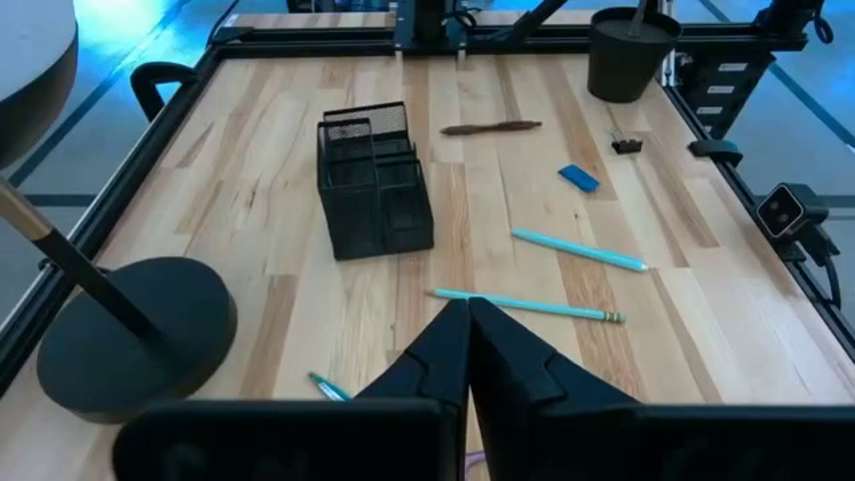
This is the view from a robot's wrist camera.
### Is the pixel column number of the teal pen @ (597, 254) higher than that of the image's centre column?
Yes.

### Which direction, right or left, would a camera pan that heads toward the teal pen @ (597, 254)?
Right.

